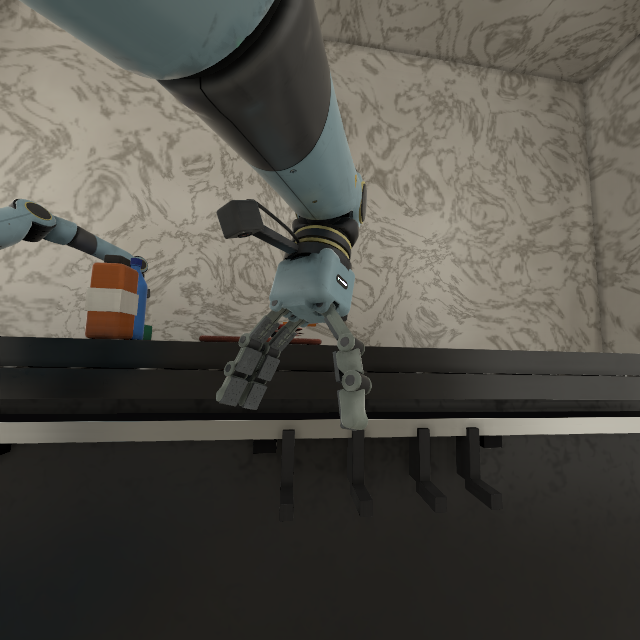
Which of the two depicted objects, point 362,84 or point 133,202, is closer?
point 133,202

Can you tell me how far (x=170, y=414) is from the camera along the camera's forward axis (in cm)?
57.6

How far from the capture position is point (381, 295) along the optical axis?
1.445 meters

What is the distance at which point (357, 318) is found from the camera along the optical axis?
4.646 ft

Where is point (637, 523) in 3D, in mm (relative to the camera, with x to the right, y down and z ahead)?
(866, 555, 720)

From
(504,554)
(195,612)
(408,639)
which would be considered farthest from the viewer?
(504,554)

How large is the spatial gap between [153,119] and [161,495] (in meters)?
1.716

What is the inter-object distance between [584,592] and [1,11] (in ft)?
10.745

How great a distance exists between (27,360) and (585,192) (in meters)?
2.709

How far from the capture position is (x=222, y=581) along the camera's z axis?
0.579 metres

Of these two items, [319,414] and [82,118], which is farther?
[82,118]

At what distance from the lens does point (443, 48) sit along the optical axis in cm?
157.4

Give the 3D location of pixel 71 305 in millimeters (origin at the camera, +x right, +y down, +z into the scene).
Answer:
(-1171, -68, 1245)

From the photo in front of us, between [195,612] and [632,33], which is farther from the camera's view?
[632,33]

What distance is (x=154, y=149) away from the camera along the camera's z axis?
4.468 ft

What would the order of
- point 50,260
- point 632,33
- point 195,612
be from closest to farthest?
point 195,612
point 50,260
point 632,33

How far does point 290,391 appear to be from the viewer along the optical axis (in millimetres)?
577

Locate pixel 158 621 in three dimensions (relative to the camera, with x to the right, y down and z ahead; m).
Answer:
(-0.341, 0.636, 0.557)

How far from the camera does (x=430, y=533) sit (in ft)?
2.121

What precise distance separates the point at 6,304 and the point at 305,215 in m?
1.723

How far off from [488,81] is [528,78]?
294 mm

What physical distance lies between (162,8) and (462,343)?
1.656m

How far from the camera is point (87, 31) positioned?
74mm
